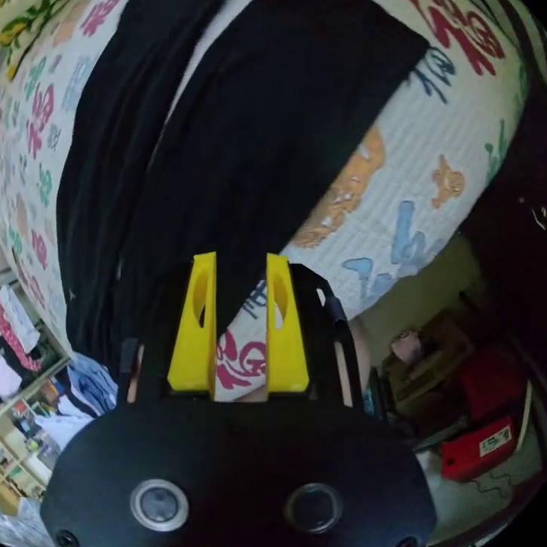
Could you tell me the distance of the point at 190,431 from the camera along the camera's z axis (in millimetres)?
42

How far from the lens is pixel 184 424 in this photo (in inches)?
1.71

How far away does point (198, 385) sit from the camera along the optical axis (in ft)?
0.193

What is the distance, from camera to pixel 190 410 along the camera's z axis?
46mm

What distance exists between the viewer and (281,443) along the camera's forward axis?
44 mm

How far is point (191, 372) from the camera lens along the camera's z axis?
0.061m

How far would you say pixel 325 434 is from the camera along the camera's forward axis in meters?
0.047

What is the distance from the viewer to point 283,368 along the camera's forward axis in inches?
2.67
